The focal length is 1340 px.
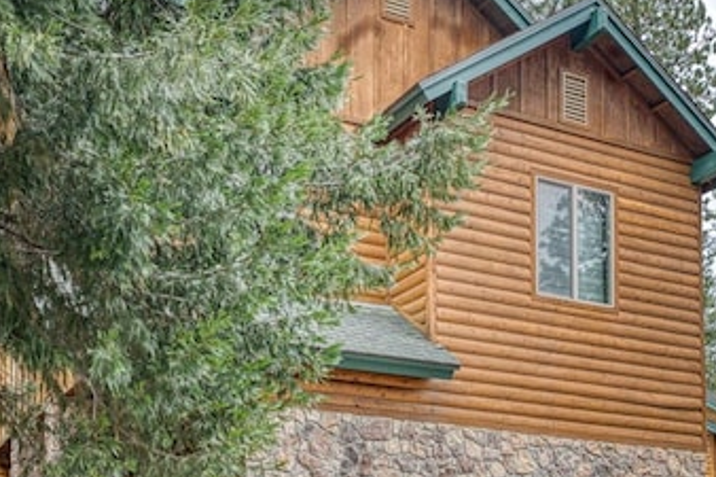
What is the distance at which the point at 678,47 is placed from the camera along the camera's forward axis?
88.2 ft

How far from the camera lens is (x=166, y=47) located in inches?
249

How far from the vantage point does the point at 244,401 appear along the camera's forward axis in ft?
24.0

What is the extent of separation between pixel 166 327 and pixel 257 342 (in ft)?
2.25

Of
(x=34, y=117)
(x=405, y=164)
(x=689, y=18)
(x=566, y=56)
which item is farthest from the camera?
(x=689, y=18)

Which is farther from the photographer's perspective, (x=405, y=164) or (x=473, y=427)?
(x=473, y=427)

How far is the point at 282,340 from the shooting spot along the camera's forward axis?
25.0 ft

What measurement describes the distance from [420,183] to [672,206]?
7.14 m

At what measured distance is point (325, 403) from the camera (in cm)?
1272

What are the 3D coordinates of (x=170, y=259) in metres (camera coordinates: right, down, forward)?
(-1.02, 0.12, 7.26)

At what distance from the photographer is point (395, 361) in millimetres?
12711

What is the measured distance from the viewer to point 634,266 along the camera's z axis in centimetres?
1513

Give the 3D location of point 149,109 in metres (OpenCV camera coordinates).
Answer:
(-1.00, -0.62, 6.39)

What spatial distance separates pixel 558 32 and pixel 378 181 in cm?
632

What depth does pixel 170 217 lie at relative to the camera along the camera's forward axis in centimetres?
640

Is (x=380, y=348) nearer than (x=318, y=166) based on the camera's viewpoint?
No

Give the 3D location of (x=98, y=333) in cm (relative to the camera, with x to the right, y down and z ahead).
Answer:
(-132, 48, 674)

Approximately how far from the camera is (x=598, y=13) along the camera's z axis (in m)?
15.0

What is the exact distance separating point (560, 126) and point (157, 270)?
8678 mm

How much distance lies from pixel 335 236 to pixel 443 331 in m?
5.24

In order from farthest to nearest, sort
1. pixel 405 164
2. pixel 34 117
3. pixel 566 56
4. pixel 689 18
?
pixel 689 18 > pixel 566 56 > pixel 405 164 > pixel 34 117

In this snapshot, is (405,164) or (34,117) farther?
(405,164)

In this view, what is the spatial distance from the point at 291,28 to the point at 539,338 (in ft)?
21.2
